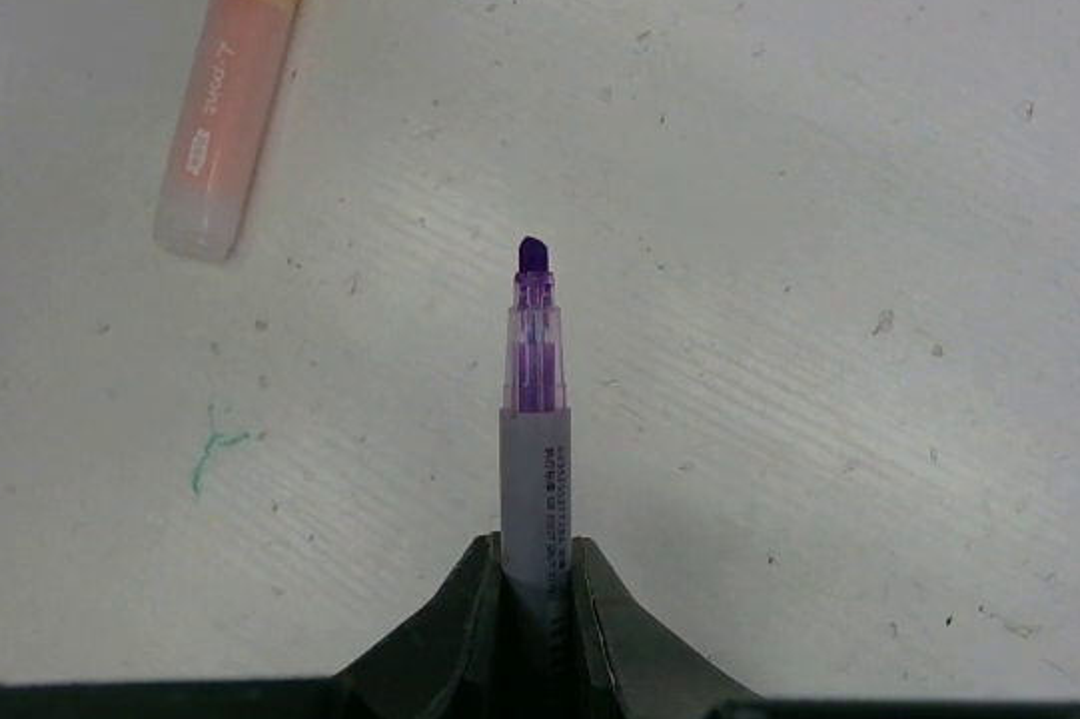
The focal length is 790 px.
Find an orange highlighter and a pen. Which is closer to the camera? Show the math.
Orange highlighter: pixel (236, 70), depth ~ 21.7 cm
Pen: pixel (534, 418), depth ~ 11.7 cm
Depths: 11.7 < 21.7
Closer to the camera: pen
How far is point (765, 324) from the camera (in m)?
0.206
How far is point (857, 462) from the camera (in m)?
0.201
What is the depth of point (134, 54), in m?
0.236
